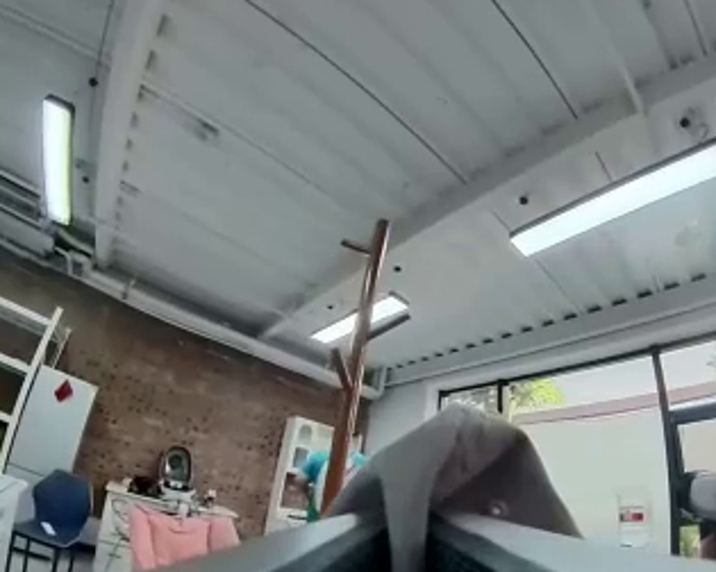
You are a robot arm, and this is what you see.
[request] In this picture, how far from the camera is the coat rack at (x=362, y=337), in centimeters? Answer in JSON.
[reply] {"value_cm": 65.6}
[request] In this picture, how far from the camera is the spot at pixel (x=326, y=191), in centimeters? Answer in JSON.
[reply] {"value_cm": 233.7}
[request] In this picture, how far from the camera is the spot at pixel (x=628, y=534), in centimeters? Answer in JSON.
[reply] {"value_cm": 153.3}
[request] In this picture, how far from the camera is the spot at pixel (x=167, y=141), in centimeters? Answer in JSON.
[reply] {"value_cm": 214.8}
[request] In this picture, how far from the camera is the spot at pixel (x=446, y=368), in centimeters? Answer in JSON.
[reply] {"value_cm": 399.1}
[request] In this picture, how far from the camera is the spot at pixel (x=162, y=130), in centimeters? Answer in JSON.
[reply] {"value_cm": 207.3}
